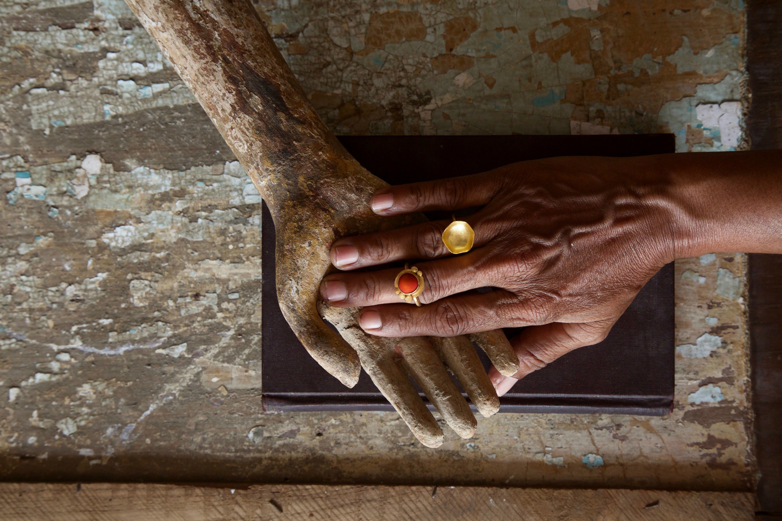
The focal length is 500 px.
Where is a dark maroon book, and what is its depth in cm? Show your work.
Position in the image: (543, 390)
Endpoints: (265, 281), (672, 309)
Span in the image = √((672 - 265)² + (309 - 281)²) = 408 px
Physical span ≈ 21.3 cm
Depth = focal length × physical span / span in the image = 500 × 21.3 / 408 = 26.1 cm
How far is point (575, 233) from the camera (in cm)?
21.0
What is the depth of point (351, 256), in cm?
21.1
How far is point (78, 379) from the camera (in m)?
0.289
